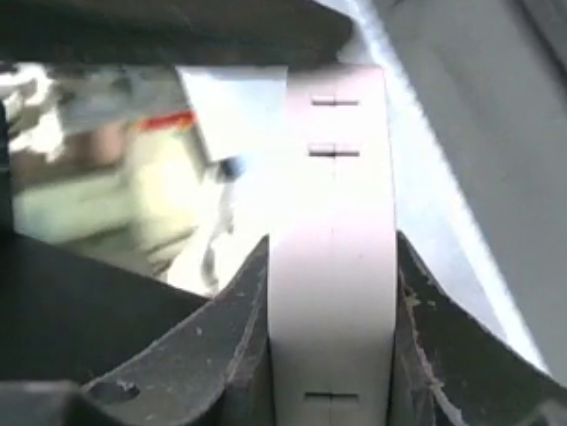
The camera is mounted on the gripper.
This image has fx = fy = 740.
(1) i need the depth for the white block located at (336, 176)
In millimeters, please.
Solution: Maybe 107 mm.
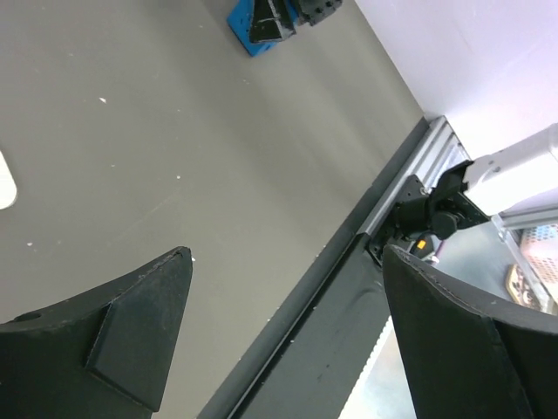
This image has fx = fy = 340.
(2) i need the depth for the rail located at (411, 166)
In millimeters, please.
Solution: Maybe 634 mm.
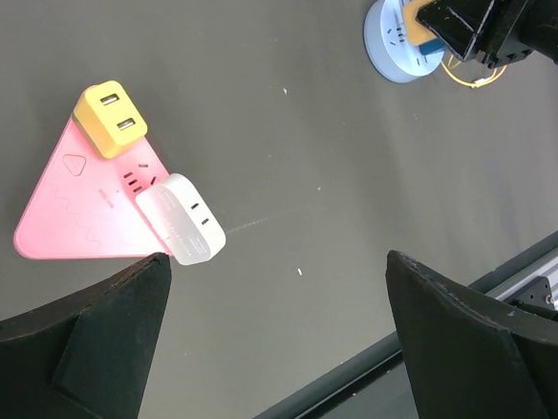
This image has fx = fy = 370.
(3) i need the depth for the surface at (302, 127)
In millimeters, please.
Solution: Maybe 391 mm.
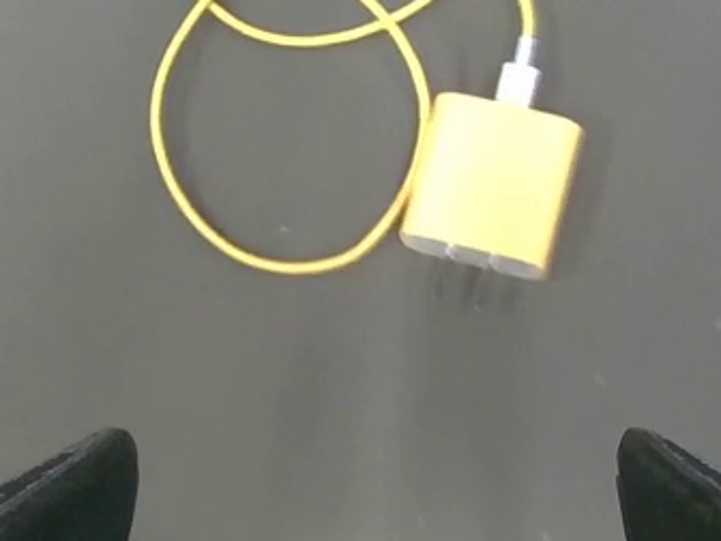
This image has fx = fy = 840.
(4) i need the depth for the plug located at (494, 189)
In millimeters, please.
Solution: Maybe 233 mm.
